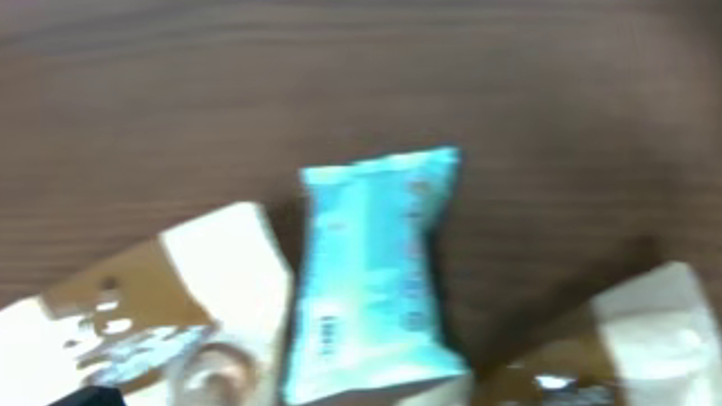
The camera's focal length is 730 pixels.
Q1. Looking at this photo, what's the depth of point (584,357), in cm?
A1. About 30.7 cm

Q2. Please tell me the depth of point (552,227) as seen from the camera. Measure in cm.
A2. About 38.3 cm

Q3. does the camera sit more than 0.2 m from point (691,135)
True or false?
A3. True

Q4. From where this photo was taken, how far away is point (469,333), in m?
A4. About 0.369 m

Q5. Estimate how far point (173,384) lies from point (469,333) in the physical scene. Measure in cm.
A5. About 14.3 cm

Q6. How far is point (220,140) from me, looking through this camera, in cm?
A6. About 47.6 cm

